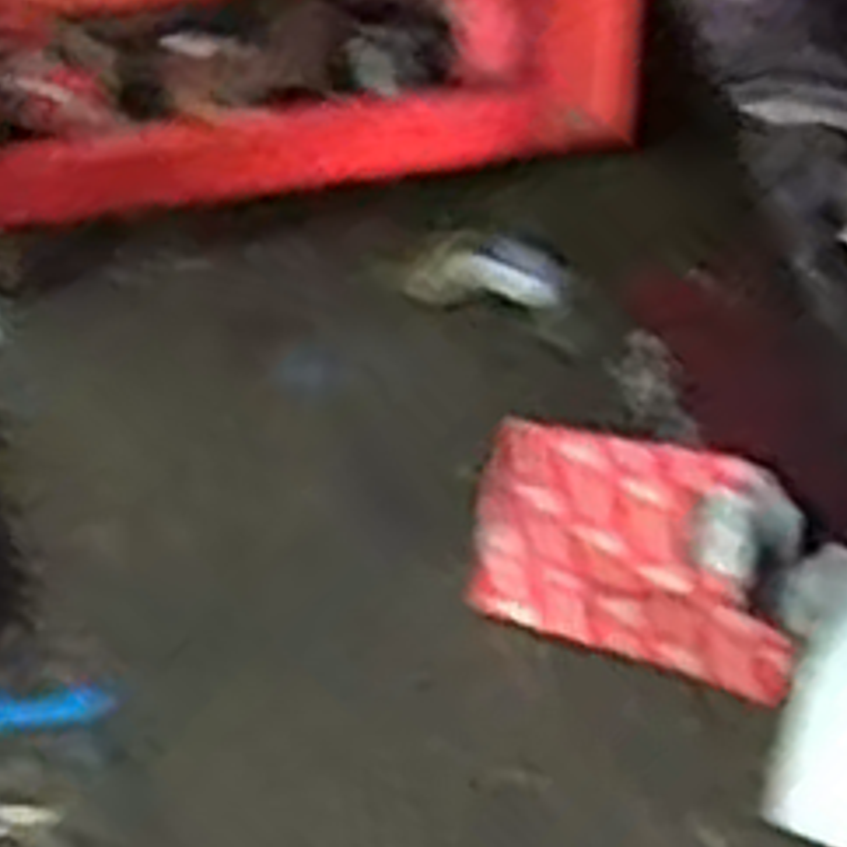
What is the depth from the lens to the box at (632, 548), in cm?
95.4
